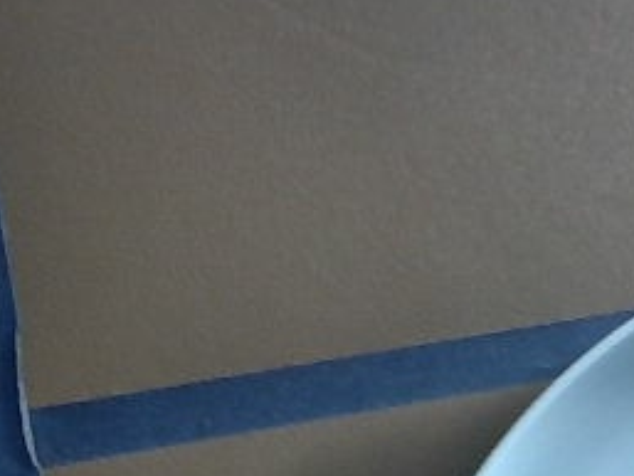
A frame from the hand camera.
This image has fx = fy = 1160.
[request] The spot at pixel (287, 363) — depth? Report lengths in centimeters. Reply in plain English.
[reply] In camera coordinates, the spot at pixel (287, 363) has a depth of 21 cm.
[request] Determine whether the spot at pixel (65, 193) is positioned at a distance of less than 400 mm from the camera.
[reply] Yep.
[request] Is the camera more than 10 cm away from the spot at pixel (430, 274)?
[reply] Yep.
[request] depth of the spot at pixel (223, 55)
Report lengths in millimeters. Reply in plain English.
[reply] The depth of the spot at pixel (223, 55) is 214 mm.
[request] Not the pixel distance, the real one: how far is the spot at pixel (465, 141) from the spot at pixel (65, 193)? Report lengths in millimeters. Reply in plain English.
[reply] The segment joining the spot at pixel (465, 141) and the spot at pixel (65, 193) has a length of 74 mm.
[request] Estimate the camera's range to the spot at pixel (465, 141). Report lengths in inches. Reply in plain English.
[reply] From the viewpoint of this photo, the spot at pixel (465, 141) is 9 in away.
